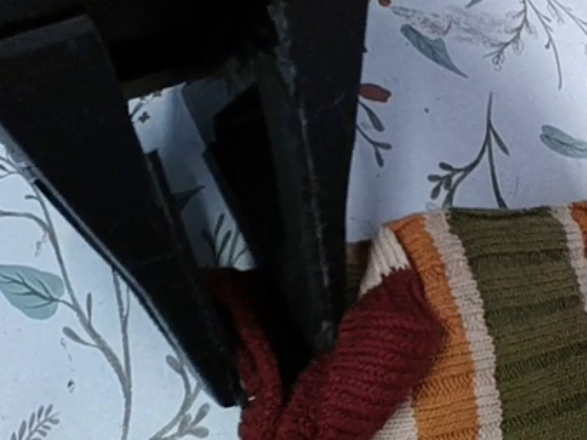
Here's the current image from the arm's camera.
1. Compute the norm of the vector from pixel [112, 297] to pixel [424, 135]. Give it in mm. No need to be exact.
about 103 mm
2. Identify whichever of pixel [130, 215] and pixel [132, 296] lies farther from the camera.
pixel [132, 296]
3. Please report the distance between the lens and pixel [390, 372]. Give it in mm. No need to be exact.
about 91 mm
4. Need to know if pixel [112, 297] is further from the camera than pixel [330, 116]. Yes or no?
yes
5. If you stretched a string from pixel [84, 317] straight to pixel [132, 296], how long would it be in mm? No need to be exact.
about 15 mm
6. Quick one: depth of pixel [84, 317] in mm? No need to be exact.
about 124 mm
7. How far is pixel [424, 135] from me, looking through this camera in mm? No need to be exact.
about 145 mm
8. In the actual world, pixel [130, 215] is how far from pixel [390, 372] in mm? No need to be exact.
about 57 mm
